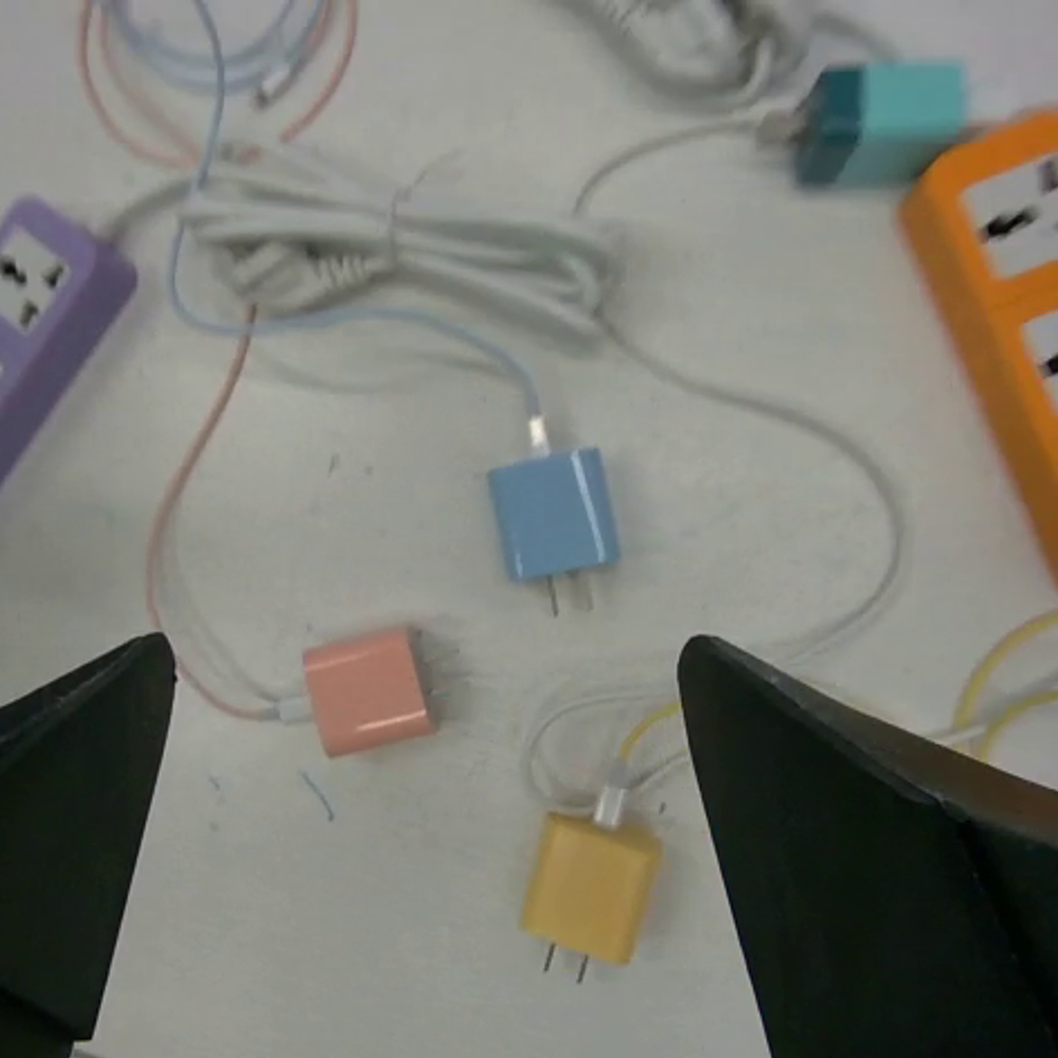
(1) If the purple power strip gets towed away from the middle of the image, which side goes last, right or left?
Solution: Right.
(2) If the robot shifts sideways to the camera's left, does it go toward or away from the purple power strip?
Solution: Toward.
